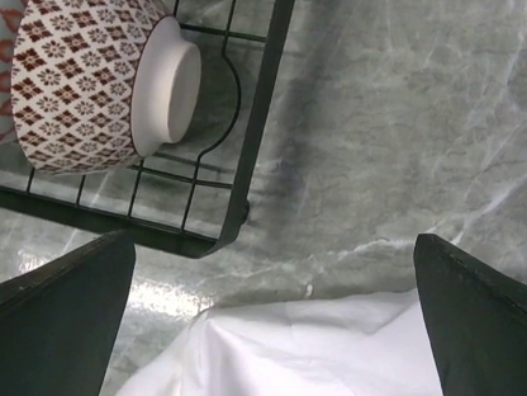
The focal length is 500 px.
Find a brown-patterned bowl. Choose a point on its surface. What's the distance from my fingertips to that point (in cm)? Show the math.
Where the fingertips would meet: pixel (271, 244), depth ≈ 14.9 cm
Brown-patterned bowl: pixel (105, 71), depth ≈ 22.1 cm
Ahead = object depth - fingertip depth = 22.1 - 14.9 = 7.2 cm
Right of the fingertips ≈ -7.6 cm
Down from the fingertips ≈ -6.8 cm
Straight-line distance = √(ahead² + right² + down²) = √(7.2² + (-7.6)² + (-6.8)²) = 12.5 cm
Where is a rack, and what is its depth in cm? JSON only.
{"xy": [181, 203], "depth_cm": 32.8}
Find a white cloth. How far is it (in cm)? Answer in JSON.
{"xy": [299, 395], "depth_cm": 30.2}
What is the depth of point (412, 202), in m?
0.31
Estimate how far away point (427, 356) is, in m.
0.26
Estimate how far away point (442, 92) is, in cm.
30.5
